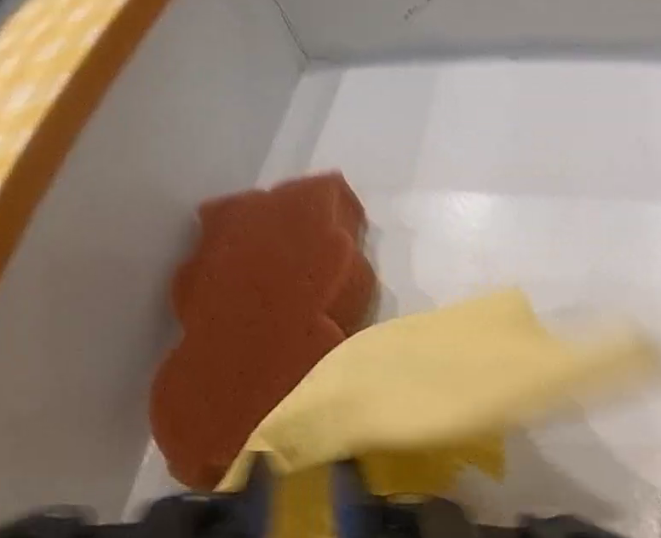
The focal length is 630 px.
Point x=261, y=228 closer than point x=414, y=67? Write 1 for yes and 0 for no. 1
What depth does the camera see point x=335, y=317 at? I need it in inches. 9.0 in
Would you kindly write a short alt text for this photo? A reddish-brown, wavy-edged sponge-like block and a yellow sheet inside a white container, seen from a gripper's camera.
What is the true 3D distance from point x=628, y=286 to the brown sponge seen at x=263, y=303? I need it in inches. 5.4 in
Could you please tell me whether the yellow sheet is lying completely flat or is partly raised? The yellow sheet is partly raised and curved rather than lying completely flat.
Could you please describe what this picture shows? The picture shows a white box-like space holding a reddish-brown block with scalloped edges and a partly blurred yellow sheet, with dark blurry gripper parts along the bottom and an orange-yellow edge at the upper left.
